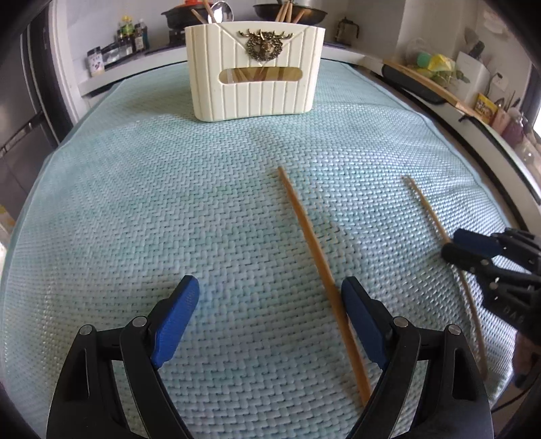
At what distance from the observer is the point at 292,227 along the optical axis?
0.481 feet

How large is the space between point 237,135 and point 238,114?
0.039m

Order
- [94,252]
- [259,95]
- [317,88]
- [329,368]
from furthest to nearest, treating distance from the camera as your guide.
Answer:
[317,88] → [259,95] → [94,252] → [329,368]

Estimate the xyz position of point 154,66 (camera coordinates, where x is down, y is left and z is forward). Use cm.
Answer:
(-48.8, 35.3, 43.3)

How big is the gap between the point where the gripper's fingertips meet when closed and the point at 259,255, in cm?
1.6

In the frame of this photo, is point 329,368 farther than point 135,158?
No

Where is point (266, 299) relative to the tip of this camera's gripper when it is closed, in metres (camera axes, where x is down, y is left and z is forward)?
(0.009, 0.001, -0.014)

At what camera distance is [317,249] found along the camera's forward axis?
0.442 ft

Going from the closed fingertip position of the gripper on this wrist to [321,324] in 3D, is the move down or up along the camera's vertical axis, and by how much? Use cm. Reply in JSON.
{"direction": "down", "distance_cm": 2.4}

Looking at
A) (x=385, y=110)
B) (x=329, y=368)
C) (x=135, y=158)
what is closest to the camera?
(x=329, y=368)

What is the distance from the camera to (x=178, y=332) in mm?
81

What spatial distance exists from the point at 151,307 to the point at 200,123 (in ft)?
0.702

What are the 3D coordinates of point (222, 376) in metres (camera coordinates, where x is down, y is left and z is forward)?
(0.082, 0.025, 0.088)

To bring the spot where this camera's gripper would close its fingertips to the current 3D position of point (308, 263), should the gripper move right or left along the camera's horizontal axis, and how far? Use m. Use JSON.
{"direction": "right", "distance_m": 0.025}

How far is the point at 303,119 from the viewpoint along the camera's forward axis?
24.8cm

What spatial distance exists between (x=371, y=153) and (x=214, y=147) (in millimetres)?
172

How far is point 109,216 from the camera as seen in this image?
0.144m

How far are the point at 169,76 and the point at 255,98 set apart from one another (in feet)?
1.174

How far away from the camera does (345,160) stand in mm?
193

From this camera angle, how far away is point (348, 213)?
0.158 m

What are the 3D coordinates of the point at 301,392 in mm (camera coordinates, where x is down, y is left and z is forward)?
(90, -18, 84)

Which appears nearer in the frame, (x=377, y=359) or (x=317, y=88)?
(x=377, y=359)

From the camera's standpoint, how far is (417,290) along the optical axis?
0.395 ft

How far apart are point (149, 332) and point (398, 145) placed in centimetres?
32.0

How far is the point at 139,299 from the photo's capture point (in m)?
0.109

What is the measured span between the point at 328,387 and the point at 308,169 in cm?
16.9
